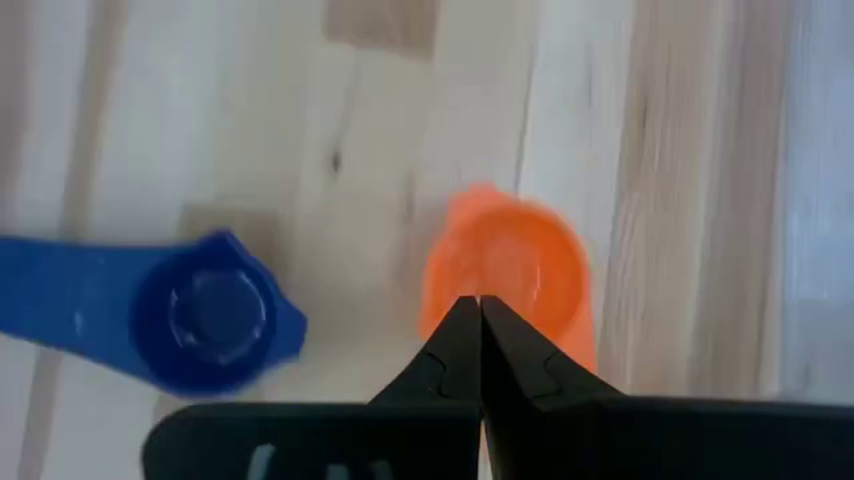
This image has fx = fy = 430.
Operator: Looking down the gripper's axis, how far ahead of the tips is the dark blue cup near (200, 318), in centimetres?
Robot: Approximately 4.5 centimetres.
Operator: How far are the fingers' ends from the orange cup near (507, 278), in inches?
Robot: About 2.8 inches from the orange cup near (507, 278).
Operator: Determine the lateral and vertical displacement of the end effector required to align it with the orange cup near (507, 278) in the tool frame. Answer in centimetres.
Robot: The sideways and vertical offset from the gripper's axis to the orange cup near (507, 278) is 2.1 centimetres to the right and 2.1 centimetres down.
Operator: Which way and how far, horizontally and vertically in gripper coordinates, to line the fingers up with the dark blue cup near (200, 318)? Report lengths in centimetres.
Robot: It's 9.7 centimetres to the left and 2.8 centimetres down.
